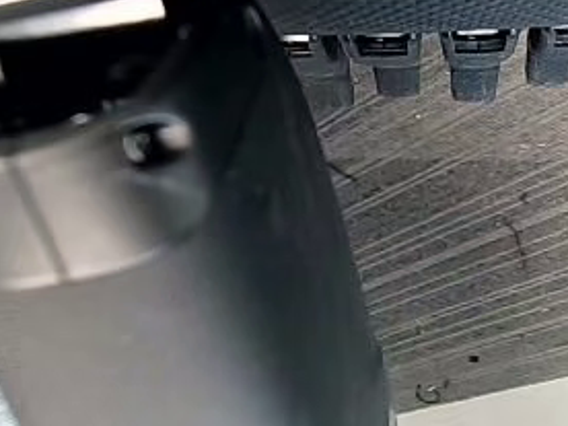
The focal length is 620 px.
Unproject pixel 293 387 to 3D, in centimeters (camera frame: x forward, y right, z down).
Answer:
(6.5, 0.1, 1.8)

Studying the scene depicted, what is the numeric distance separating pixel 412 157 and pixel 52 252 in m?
0.74

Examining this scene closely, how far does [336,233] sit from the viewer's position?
0.07m

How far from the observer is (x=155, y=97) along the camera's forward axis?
51 mm

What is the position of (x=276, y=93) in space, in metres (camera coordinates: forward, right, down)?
(0.063, -0.001, -0.012)

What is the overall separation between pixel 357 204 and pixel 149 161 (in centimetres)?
79.7

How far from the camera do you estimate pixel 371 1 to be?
0.08m

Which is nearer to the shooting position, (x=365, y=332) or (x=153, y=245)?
(x=153, y=245)

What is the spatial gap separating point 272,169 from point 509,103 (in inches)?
26.57

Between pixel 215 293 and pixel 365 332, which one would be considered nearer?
pixel 215 293

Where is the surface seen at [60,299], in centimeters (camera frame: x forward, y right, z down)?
(5.5, -1.7, 0.7)

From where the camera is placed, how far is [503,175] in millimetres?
723

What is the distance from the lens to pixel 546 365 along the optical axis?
840 mm

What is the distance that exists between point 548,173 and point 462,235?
0.485ft

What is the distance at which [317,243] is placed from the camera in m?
0.07

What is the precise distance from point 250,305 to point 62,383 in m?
0.02

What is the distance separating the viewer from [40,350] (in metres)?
0.06

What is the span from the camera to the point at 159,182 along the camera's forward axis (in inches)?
2.04

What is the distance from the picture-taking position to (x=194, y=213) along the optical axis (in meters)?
0.05

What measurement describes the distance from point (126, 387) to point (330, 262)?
0.02 metres
